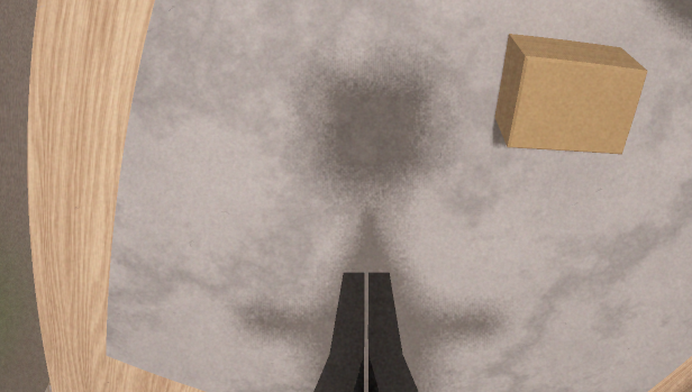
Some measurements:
| the spot at pixel x=313, y=60 distance from lens | 18.3 cm |
| measured depth of the spot at pixel x=525, y=216 | 22.2 cm |
| the spot at pixel x=581, y=52 z-depth | 15.9 cm |
| range to the spot at pixel x=233, y=283 | 26.1 cm |
| the block located at x=567, y=94 range from camera | 15.7 cm |
